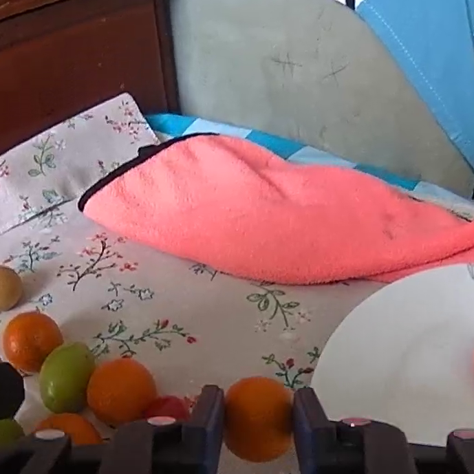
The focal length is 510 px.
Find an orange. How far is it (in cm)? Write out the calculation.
Location: (256, 404)
Endpoints: (258, 376), (258, 461)
Apparent size = 461 − 376 = 85 px
Physical size ≈ 2.4 cm
Depth = focal length × physical size ÷ apparent size = 510 × 2.4 ÷ 85 = 14.4 cm
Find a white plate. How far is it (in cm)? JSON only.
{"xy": [397, 363], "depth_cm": 22.9}
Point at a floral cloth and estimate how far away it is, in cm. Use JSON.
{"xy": [199, 326], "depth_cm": 26.8}
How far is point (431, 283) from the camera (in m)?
0.26
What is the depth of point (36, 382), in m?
0.24
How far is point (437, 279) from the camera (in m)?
0.26
